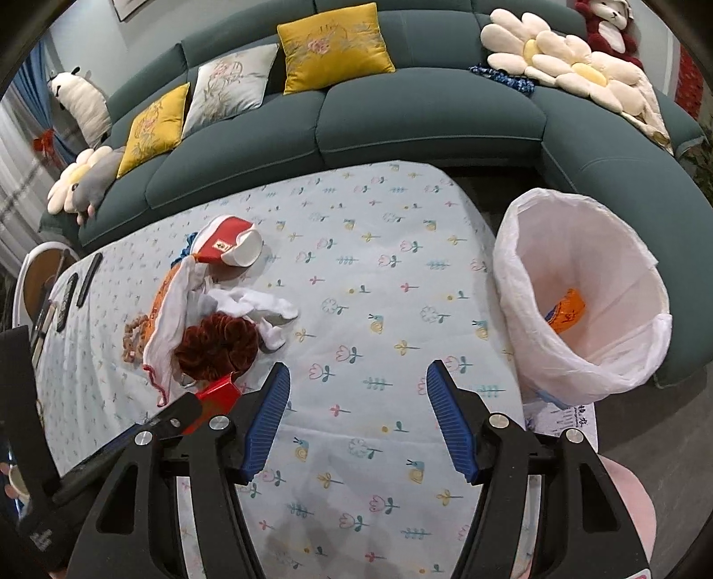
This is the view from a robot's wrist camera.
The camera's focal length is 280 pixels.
Depth comparison between the spot at pixel (x=516, y=142) and the spot at pixel (x=132, y=395): which is farther?
(1) the spot at pixel (x=132, y=395) (2) the spot at pixel (x=516, y=142)
(2) the spot at pixel (x=516, y=142)
Depth comparison between the spot at pixel (x=401, y=403) and the spot at pixel (x=366, y=262): which is farther?
(1) the spot at pixel (x=401, y=403) (2) the spot at pixel (x=366, y=262)
(2) the spot at pixel (x=366, y=262)
Depth comparison between the spot at pixel (x=505, y=231) and the spot at pixel (x=550, y=261): which is farther?
(1) the spot at pixel (x=550, y=261) (2) the spot at pixel (x=505, y=231)
(1) the spot at pixel (x=550, y=261)
How far is the spot at pixel (x=518, y=90) from me, looking through this camera?
(1) 62.0 cm (2) 122.6 cm (3) 242.5 cm
(1) 62.0 cm
